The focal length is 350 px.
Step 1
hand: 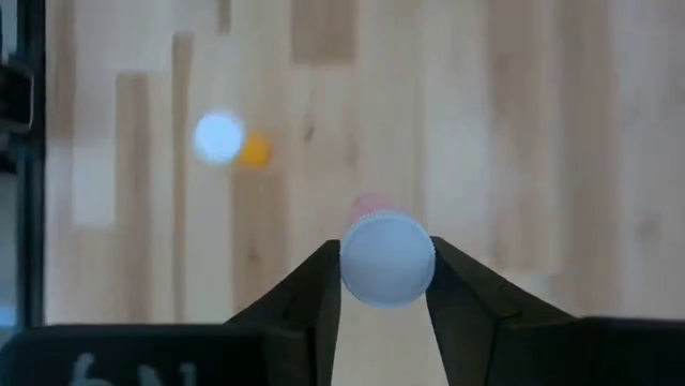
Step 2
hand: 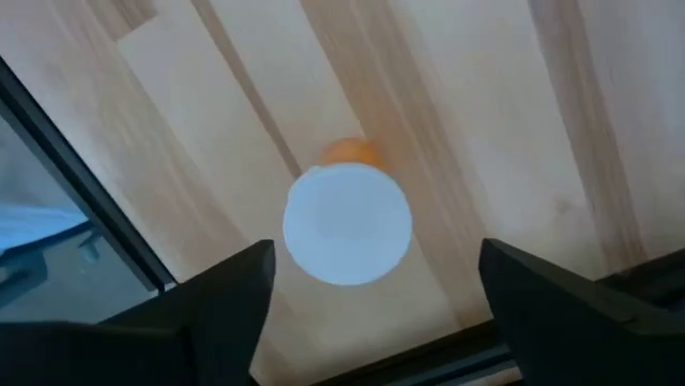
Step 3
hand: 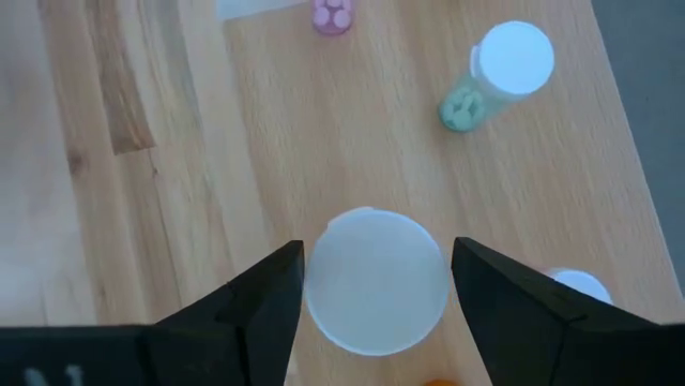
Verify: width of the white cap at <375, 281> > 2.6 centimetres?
yes

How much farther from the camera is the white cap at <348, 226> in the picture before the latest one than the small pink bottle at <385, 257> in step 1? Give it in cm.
2.5 centimetres

